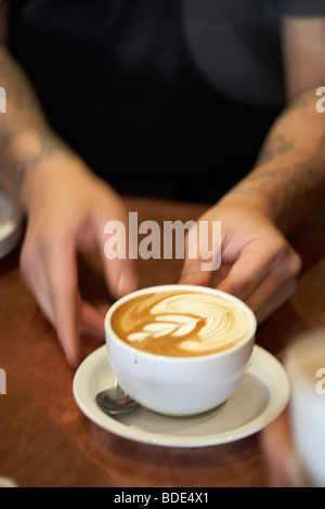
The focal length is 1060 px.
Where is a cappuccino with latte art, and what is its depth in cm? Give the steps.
Pixel: (180, 347)
Edges: (106, 344), (252, 348)
Span in the image = √((252 - 106)² + (348 - 344)²) = 146 px
Actual span ≈ 10.5 cm
Distance = focal length · actual span / span in the image = 1060 · 10.5 / 146 = 76.2 cm
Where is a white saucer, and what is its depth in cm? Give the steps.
Pixel: (195, 428)
Edges: (80, 408), (286, 404)
Span in the image = √((286 - 80)² + (408 - 404)²) = 206 px
Actual span ≈ 15.1 cm
Distance = focal length · actual span / span in the image = 1060 · 15.1 / 206 = 77.7 cm
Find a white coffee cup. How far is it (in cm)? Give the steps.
Pixel: (180, 370)
Edges: (112, 367), (249, 361)
Span in the image = √((249 - 112)² + (367 - 361)²) = 137 px
Actual span ≈ 9.7 cm
Distance = focal length · actual span / span in the image = 1060 · 9.7 / 137 = 75.1 cm
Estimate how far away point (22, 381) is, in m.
0.84
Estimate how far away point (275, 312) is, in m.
0.95
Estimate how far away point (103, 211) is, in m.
0.91
